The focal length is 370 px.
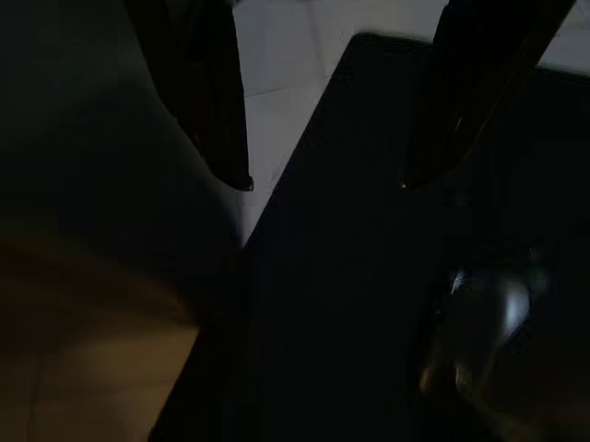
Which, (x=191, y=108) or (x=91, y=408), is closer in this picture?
(x=191, y=108)

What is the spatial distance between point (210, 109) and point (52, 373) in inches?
41.36

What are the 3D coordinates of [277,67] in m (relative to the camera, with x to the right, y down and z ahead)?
(-0.039, -0.362, 0.827)

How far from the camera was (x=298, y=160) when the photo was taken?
73.8 centimetres

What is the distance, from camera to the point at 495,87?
7.2 cm

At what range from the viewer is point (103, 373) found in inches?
33.12

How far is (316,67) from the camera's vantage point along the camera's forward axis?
807 mm

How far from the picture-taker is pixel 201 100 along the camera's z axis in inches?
2.96

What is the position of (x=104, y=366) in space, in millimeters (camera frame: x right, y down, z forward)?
(-438, 319, 835)

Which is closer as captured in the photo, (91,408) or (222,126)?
(222,126)

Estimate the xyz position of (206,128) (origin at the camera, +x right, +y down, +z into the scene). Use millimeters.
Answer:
(-20, -23, 84)

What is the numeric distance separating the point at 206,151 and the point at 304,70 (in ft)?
2.587

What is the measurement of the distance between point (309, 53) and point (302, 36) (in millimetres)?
57

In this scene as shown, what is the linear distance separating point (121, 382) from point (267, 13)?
3.083 ft

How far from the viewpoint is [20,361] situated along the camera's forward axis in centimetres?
88.3

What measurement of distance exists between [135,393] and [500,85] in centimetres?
96.6

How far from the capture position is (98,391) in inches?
33.61

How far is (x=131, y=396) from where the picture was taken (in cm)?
84.2

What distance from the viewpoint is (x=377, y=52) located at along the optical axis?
2.602ft

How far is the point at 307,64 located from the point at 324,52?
0.048 metres
